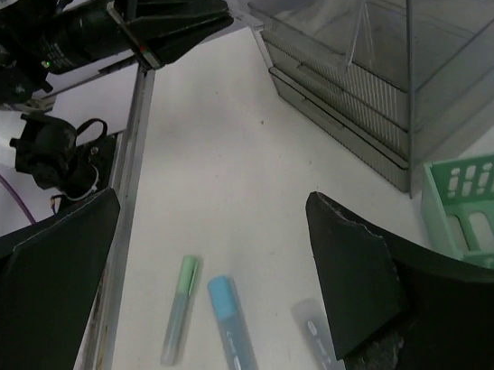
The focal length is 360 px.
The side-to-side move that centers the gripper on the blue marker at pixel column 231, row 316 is 1 cm right.
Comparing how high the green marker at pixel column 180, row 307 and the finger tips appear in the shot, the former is lower.
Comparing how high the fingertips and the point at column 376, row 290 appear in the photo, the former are higher.
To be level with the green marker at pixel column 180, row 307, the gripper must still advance 4 cm.
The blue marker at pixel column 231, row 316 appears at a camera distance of 37 cm.
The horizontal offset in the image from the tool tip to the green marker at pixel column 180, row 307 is 5 cm left.
